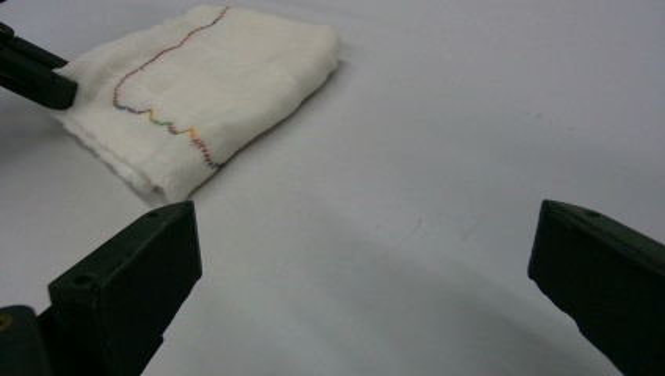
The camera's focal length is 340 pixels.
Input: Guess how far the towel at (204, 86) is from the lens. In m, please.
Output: Its depth is about 0.207 meters.
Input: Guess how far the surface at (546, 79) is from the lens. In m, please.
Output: Its depth is about 0.174 meters.
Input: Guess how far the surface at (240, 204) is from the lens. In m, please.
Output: Its depth is about 0.169 meters.
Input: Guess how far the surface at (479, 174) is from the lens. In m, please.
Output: Its depth is about 0.150 meters.
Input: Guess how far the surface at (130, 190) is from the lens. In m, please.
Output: Its depth is about 0.191 meters.
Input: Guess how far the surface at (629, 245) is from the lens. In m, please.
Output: Its depth is about 0.065 meters.
